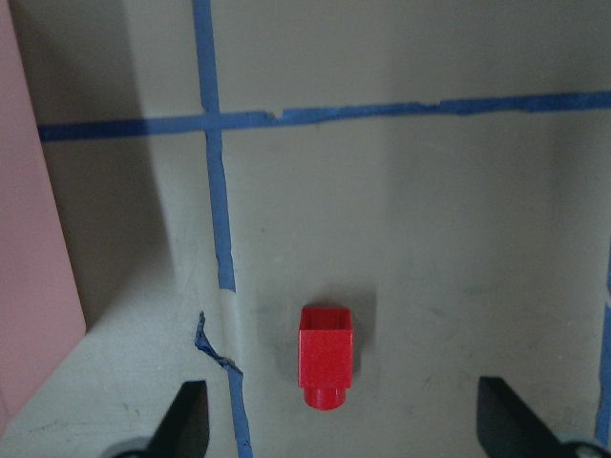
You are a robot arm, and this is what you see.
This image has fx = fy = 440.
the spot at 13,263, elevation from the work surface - 5.6 cm
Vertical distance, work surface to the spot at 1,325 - 7.6 cm
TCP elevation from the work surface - 11.8 cm
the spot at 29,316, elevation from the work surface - 5.4 cm
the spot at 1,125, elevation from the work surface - 3.7 cm
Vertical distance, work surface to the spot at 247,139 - 0.0 cm
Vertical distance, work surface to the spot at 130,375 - 0.0 cm
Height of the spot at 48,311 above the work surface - 3.8 cm
